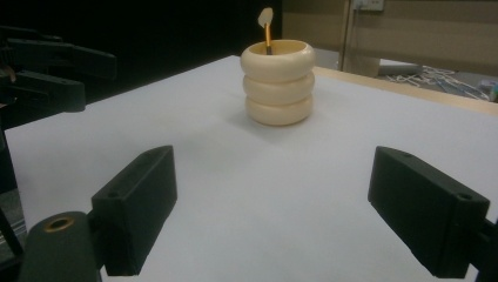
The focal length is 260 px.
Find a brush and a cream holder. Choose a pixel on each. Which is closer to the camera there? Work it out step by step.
Brush: pixel (264, 19), depth ≈ 35.3 cm
Cream holder: pixel (278, 79), depth ≈ 32.0 cm
Compare the depths: 32.0 < 35.3
Closer to the camera: cream holder
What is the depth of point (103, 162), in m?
0.323
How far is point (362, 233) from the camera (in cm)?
21.2
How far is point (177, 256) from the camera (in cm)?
20.9
